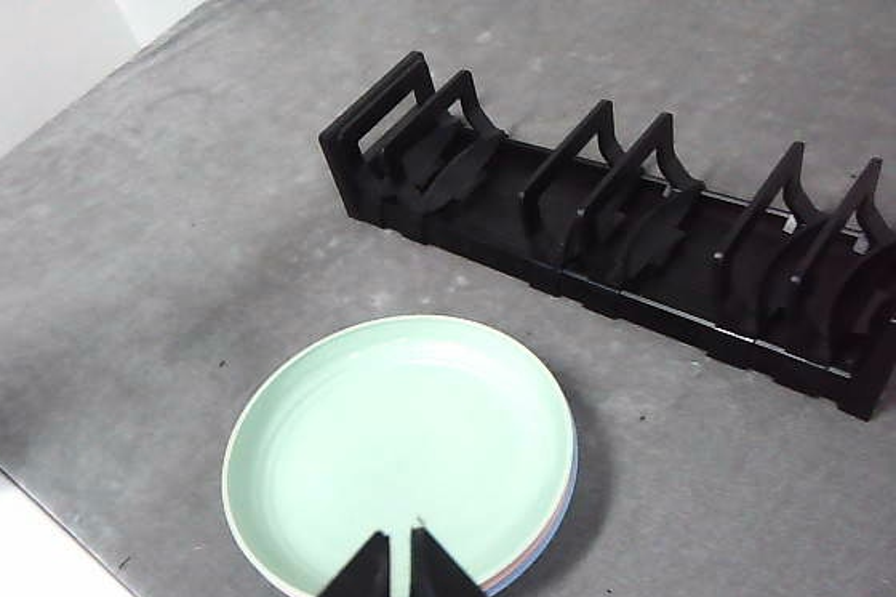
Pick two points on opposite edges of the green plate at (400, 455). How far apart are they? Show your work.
Physical span ≈ 20.5 cm
Opposite edges: (227, 525), (570, 412)
Span in the image = √((570 - 227)² + (525 - 412)²) = 361 px
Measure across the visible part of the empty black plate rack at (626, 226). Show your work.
Physical span ≈ 13.0 cm
Opposite edges: (586, 305), (662, 112)
Span in the image = √((662 - 586)² + (305 - 112)²) = 207 px
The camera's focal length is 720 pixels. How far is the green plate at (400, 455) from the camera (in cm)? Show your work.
Depth = focal length · physical span / span in the image = 720 · 20.5 / 361 = 40.9 cm
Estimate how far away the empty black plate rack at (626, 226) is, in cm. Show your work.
Depth = focal length · physical span / span in the image = 720 · 13.0 / 207 = 45.2 cm
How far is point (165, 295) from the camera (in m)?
0.60
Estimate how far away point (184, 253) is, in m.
0.63
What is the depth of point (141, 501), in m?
0.48
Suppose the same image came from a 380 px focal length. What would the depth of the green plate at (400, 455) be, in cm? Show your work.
Depth = focal length · physical span / span in the image = 380 · 20.5 / 361 = 21.6 cm
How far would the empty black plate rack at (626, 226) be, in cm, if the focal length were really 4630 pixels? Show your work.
Depth = focal length · physical span / span in the image = 4630 · 13.0 / 207 = 290.8 cm
